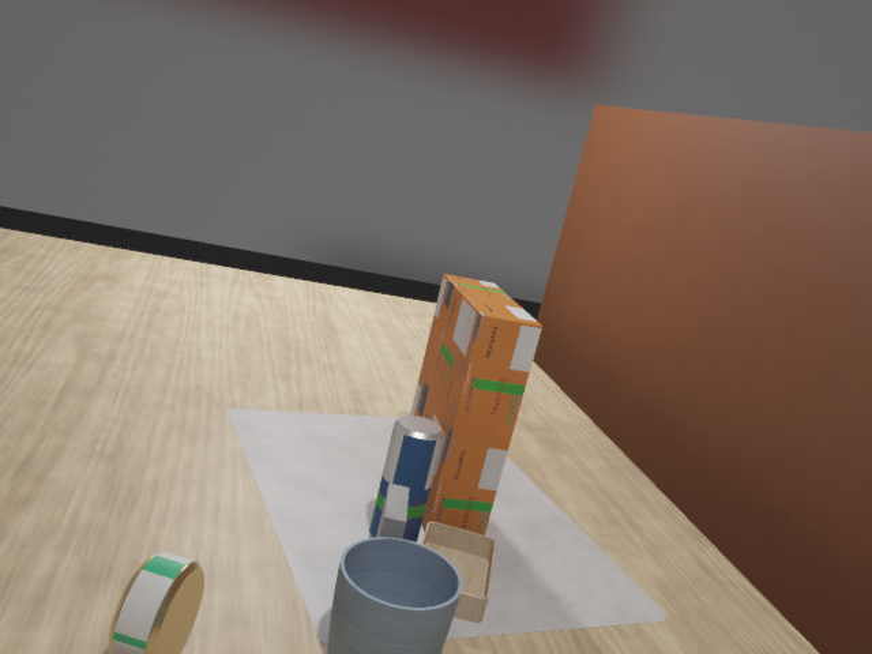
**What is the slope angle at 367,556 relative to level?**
89°

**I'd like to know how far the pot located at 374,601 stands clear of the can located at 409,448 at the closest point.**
114 mm

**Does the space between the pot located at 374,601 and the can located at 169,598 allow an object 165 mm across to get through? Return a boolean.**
False

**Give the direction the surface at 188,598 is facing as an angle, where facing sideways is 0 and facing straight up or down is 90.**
0°

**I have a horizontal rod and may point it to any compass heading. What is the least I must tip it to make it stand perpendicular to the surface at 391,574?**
3°

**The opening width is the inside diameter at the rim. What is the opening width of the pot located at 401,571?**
96 mm

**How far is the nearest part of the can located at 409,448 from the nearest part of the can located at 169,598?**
237 mm

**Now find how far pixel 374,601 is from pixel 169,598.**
149 mm

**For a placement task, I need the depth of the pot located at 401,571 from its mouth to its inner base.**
79 mm

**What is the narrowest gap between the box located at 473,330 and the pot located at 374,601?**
161 mm

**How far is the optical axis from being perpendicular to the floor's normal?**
14°

